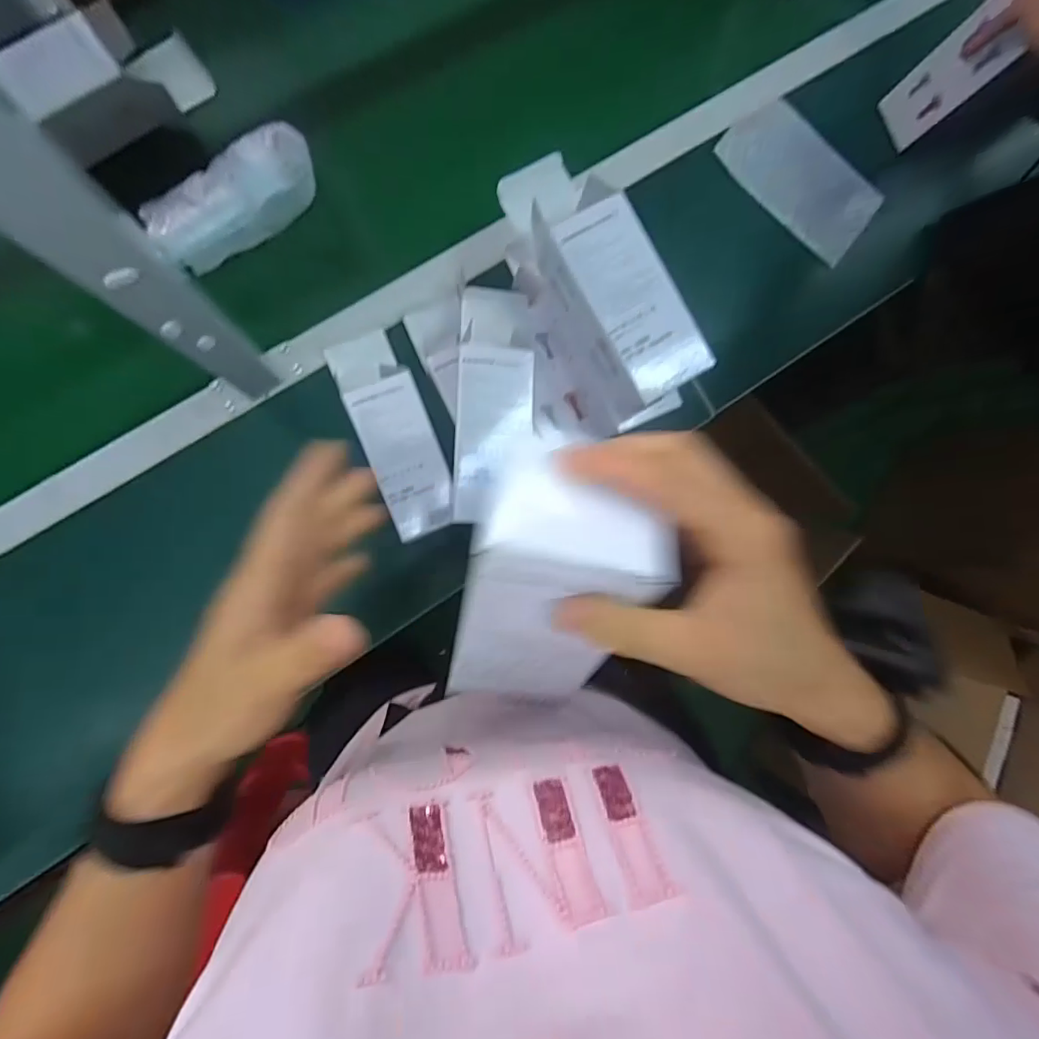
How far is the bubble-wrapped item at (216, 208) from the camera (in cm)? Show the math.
Edge pixels: (159, 253), (309, 149)
Actual span ≈ 19.0 cm
Span in pixels = √((309 - 159)² + (253 - 149)²) = 183 px
Focal length ≈ 540 px
Distance from the camera = focal length · actual span / span in pixels = 540 · 19.0 / 183 = 56.1 cm
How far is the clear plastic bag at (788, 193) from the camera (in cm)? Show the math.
Edge pixels: (739, 121), (858, 236)
Actual span ≈ 20.7 cm
Span in pixels = √((858 - 739)² + (236 - 121)²) = 165 px
Distance from the camera = focal length · actual span / span in pixels = 540 · 20.7 / 165 = 67.7 cm
